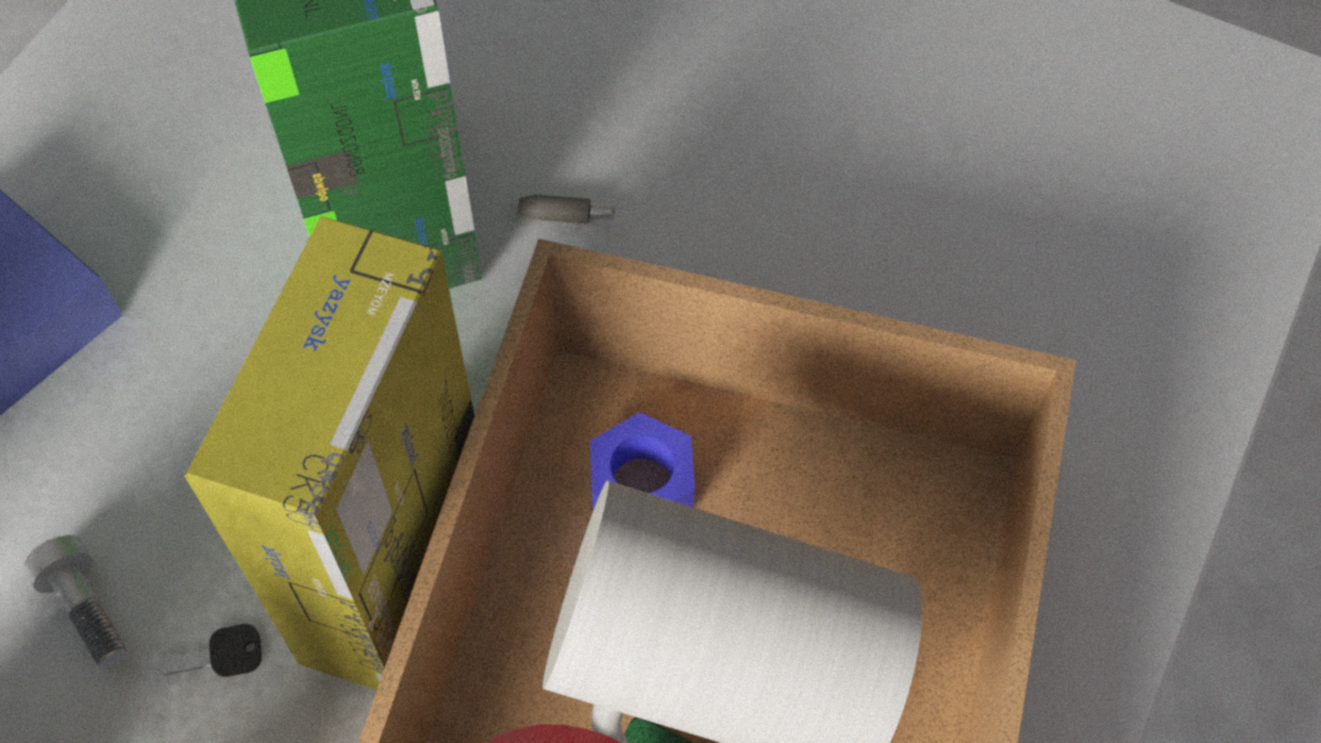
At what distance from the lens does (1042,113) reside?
0.707 meters

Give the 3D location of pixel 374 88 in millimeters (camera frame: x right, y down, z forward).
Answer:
(-98, -97, 536)

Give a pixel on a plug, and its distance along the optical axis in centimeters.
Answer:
(562,208), 66.7 centimeters

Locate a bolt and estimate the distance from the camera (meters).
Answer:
(76,596), 0.574 meters

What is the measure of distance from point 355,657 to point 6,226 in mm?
241

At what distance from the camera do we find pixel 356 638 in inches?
20.59

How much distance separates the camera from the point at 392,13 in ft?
1.675

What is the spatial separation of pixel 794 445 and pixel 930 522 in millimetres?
61

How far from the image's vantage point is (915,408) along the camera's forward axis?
23.91 inches

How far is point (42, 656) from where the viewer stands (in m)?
0.581

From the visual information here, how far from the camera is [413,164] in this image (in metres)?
0.579

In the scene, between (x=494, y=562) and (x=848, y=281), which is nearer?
(x=494, y=562)

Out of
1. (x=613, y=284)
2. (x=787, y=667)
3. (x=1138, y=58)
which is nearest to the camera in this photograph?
(x=787, y=667)

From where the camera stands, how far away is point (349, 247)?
0.470 metres

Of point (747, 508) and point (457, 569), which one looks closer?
point (457, 569)

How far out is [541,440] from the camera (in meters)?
0.622

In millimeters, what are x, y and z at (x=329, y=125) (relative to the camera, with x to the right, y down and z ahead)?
(-115, -85, 545)

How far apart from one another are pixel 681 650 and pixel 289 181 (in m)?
0.325

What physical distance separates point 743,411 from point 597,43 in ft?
0.661
